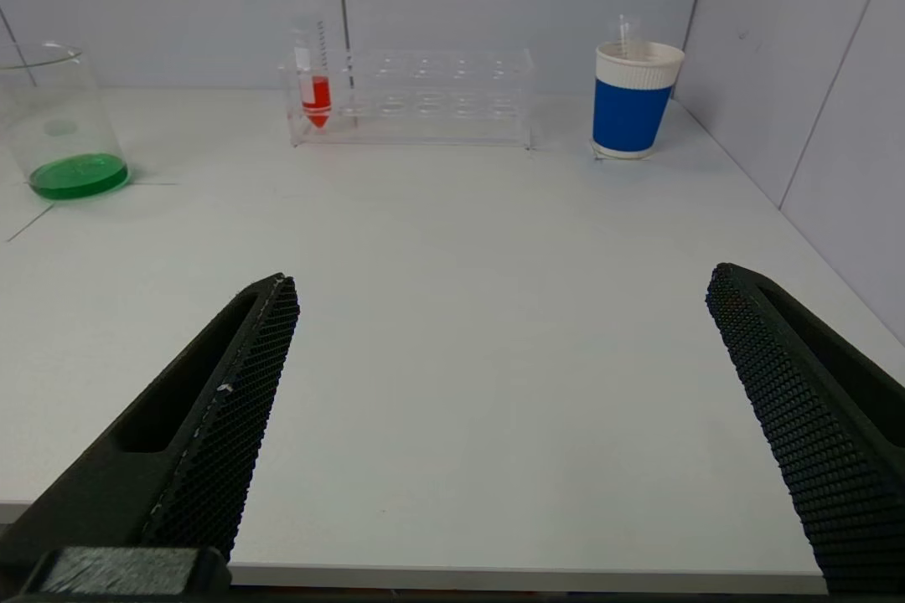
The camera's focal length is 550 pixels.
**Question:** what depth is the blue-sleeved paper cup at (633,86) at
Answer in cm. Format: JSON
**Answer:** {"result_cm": 47.1}

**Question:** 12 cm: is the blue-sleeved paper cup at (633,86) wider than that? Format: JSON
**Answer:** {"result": false}

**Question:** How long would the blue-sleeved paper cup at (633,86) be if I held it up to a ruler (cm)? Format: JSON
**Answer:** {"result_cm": 8.9}

